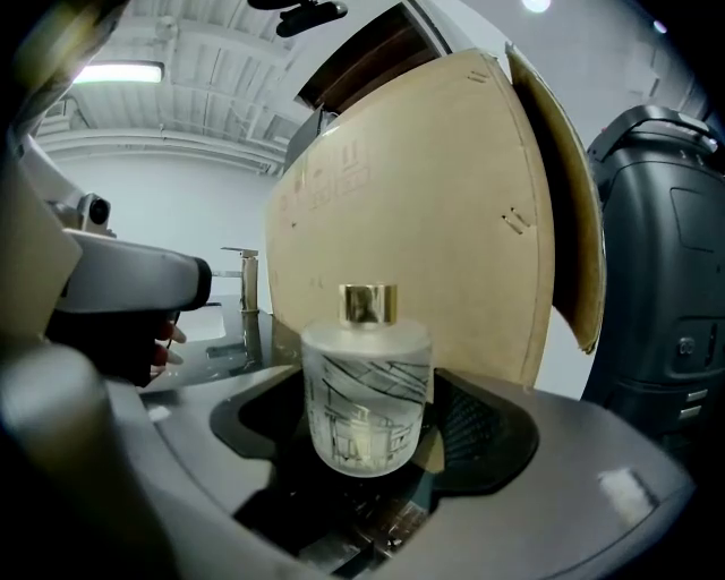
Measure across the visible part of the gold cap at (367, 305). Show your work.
Physical span ≈ 1.4 cm
Endpoints: (367, 286), (367, 322)
Span in pixels = 322 - 286 = 36 px
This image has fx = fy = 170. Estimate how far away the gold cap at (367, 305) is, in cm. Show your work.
Distance = focal length × physical span / span in pixels = 170 × 1.4 / 36 = 6.6 cm
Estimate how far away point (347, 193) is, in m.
0.167
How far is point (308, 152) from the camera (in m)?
0.206
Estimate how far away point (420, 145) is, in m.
0.110
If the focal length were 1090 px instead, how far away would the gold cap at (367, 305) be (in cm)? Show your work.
Distance = focal length × physical span / span in pixels = 1090 × 1.4 / 36 = 42.4 cm
